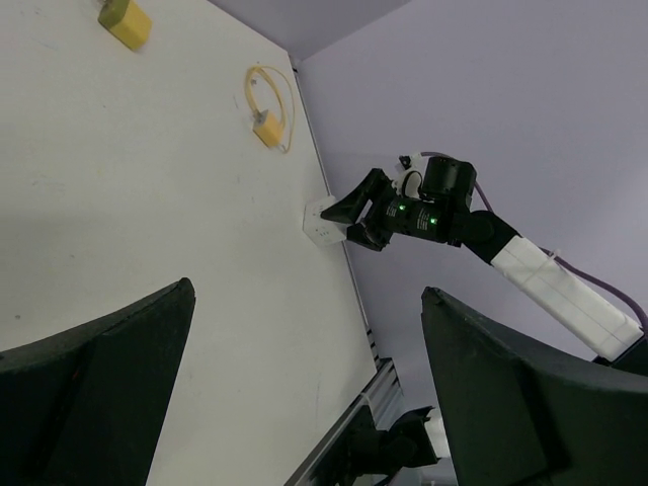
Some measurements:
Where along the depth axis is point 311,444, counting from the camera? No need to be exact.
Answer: About 56cm.
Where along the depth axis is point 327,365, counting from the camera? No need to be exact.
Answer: About 66cm.
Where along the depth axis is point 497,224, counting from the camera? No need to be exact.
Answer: About 52cm.
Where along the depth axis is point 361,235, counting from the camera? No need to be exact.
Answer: About 69cm.
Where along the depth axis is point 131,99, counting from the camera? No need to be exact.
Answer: About 43cm.
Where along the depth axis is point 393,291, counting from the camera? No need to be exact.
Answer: About 87cm.
